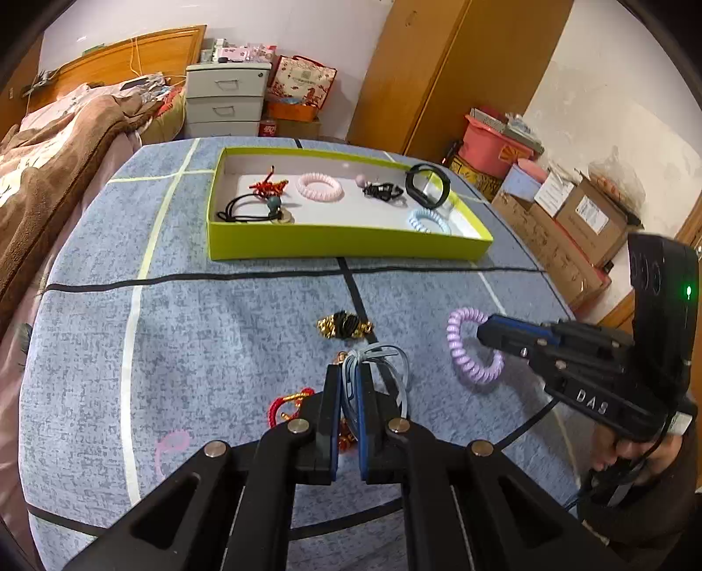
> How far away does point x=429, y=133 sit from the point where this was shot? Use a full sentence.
Point x=429, y=133 appears at a camera distance of 95.8 cm.
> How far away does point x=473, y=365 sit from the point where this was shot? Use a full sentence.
Point x=473, y=365 appears at a camera distance of 16.0 cm.
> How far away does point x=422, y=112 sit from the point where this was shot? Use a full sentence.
Point x=422, y=112 appears at a camera distance of 88.0 cm.
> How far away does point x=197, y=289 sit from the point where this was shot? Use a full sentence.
Point x=197, y=289 appears at a camera distance of 16.1 cm.
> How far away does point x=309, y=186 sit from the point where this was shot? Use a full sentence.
Point x=309, y=186 appears at a camera distance of 28.0 cm.
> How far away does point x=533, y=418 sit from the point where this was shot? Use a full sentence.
Point x=533, y=418 appears at a camera distance of 16.8 cm.
